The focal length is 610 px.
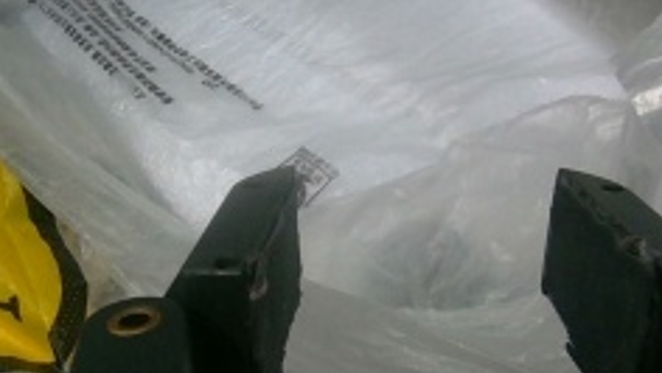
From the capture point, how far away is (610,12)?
21.2 cm

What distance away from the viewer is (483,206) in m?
0.17

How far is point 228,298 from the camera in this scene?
72mm

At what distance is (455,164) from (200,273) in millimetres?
116

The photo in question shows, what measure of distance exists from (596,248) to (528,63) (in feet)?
0.43

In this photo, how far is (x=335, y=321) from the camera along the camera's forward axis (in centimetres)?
13.1

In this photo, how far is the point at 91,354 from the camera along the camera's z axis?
6.4cm

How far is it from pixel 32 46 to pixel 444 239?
162mm

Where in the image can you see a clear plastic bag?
(374, 9)

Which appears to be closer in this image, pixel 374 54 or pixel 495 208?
pixel 495 208

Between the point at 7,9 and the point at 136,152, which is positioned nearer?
the point at 136,152

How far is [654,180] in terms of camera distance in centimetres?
16.7

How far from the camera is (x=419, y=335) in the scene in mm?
128

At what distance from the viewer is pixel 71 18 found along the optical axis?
234mm

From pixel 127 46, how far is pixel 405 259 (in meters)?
0.13

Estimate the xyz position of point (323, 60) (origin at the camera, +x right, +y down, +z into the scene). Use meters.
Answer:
(-0.002, -0.044, 0.213)

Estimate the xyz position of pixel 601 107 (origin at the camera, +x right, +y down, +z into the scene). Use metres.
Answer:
(0.083, -0.024, 0.182)

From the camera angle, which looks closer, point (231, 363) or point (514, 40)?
point (231, 363)
